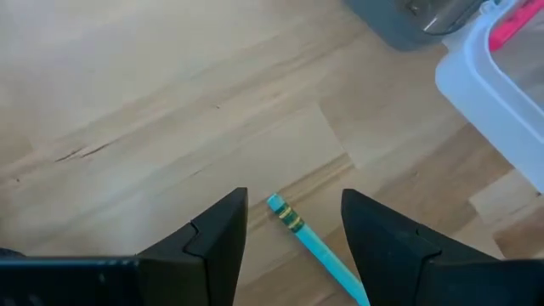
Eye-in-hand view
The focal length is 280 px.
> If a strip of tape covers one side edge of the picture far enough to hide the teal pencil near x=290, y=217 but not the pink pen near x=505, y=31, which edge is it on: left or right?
left
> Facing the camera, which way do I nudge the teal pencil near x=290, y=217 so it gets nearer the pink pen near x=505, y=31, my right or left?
left
